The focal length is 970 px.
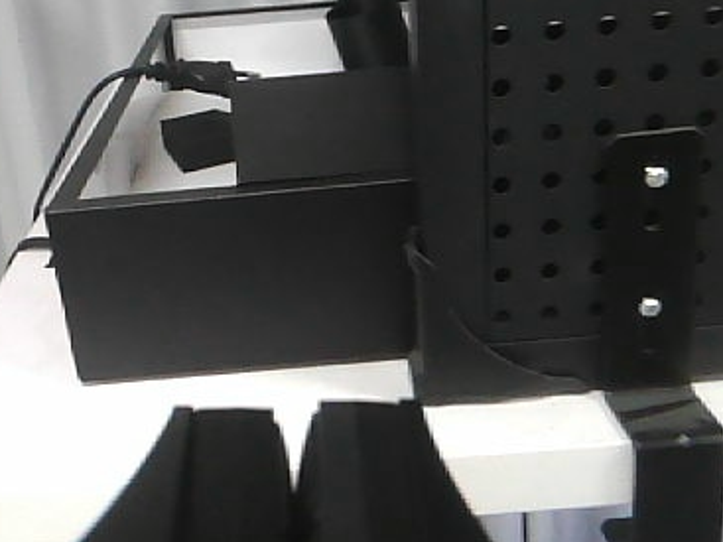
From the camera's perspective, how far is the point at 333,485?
3.92 inches

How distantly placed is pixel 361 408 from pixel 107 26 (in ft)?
3.140

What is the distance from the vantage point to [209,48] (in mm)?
672

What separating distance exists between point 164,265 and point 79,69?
74.6 cm

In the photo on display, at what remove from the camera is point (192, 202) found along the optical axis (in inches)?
13.33

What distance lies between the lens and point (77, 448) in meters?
0.337

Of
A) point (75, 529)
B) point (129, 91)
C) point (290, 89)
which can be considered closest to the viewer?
point (75, 529)

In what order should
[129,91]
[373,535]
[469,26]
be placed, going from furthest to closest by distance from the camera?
[129,91], [469,26], [373,535]

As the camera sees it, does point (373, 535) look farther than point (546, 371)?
No

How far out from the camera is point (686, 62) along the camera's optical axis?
302 millimetres

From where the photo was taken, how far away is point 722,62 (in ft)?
0.993

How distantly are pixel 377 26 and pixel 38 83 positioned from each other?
50.3 centimetres

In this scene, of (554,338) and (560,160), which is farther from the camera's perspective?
(554,338)

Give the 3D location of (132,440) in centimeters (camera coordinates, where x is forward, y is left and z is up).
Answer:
(33.9, 8.0, -6.0)

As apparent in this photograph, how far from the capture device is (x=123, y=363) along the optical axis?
363 mm

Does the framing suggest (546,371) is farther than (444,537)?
Yes

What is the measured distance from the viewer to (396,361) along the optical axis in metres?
0.373

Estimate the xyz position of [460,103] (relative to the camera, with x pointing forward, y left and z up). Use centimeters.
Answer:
(30.1, -3.0, 5.2)

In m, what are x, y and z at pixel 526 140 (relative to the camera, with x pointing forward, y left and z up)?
(0.307, -0.052, 0.041)

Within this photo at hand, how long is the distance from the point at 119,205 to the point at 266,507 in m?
0.258

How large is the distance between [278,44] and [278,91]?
1.074 ft

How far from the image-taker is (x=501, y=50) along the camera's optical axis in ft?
0.967
